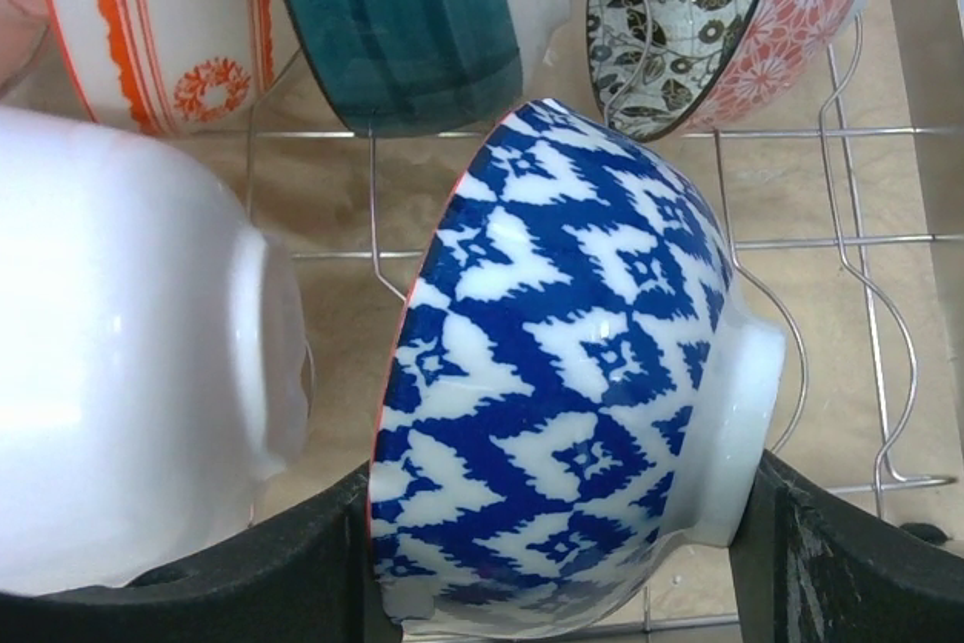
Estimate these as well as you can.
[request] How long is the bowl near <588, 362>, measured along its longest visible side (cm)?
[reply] 9 centimeters
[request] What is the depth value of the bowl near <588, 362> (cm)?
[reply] 10 centimeters
